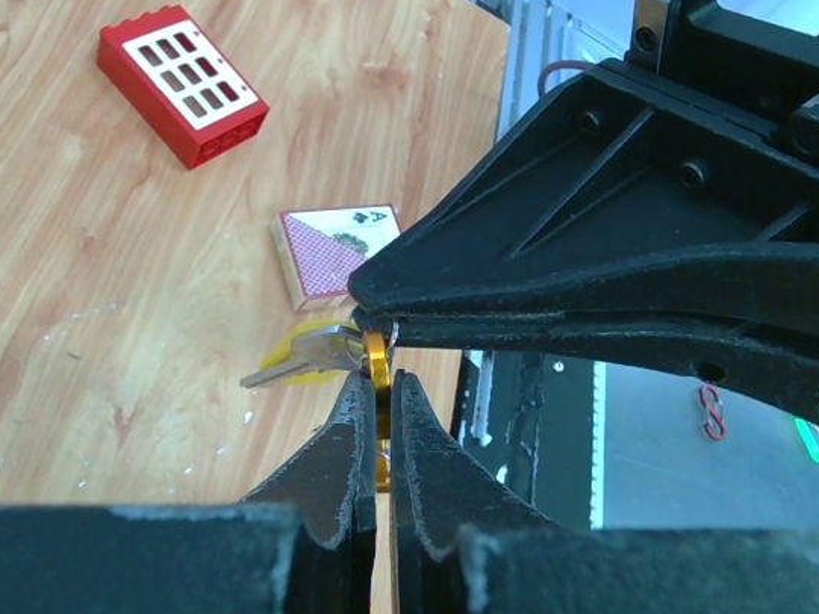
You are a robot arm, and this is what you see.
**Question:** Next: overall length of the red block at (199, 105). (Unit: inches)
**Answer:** approx. 4.0 inches

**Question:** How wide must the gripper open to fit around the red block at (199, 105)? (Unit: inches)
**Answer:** approx. 2.6 inches

